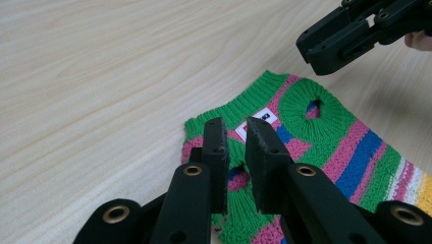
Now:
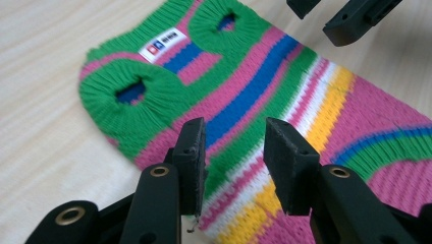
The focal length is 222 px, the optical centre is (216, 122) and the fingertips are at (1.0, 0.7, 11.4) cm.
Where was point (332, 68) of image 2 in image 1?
[418, 174]
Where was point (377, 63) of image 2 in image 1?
out of view
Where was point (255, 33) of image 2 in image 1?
[341, 124]
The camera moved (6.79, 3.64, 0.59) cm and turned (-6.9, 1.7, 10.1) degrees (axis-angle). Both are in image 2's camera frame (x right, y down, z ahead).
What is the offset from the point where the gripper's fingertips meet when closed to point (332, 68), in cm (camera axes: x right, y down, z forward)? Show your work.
Same point in image 1: (418, 174)
Lens distortion: small
Without the rotation = (418, 174) rotated by (6.9, -1.7, -10.1) degrees = (408, 112)
Shift in x = 408 - 332 = 76 px
Pixels from centre = 408 - 216 = 192 px
Depth = (focal length * move right - pixels from centre * move ahead) / shift = (222 * 6.79 - 192 * 0.59) / 76 = (1507.38 - 113.28) / 76 = 1394.1 / 76 = 18.3 cm
Right of the camera = (x - centre x) * depth / focal length = (332 - 216) * 18.3 / 222 = 9.6 cm
Down from the camera = (y - centre y) * depth / focal length = (68 - 122) * 18.3 / 222 = -4.5 cm
Offset = (right, down, depth) - fingertips = (9.6, -4.5, 18.3) - (1.0, 0.7, 11.4) = (8.6, -5.2, 6.9) cm
Is that point where the fingertips would close? no
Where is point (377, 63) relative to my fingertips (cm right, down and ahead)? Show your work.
Same point in image 1: out of view, so can't triangulate
Estimated depth ≈ 19.6 cm
Right of the camera ≈ 14.4 cm
Down from the camera ≈ -5.3 cm
Offset = (right, down, depth) - fingertips = (14.4, -5.3, 19.6) - (1.0, 0.7, 11.4) = (13.4, -6.0, 8.2) cm
Is that point where the fingertips would close? no
